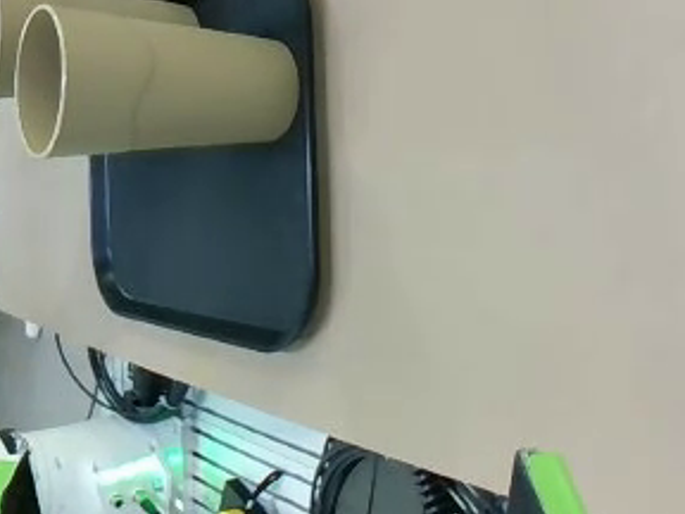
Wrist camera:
Going straight from the slatted panel at [224, 443] to the surface at [15, 298] covers 330 mm.
From the viewpoint of this photo, the slatted panel at [224, 443] is 908 mm away.
Measured from the camera, the closer of the surface at [398, 322] and the surface at [205, 317] is the surface at [398, 322].
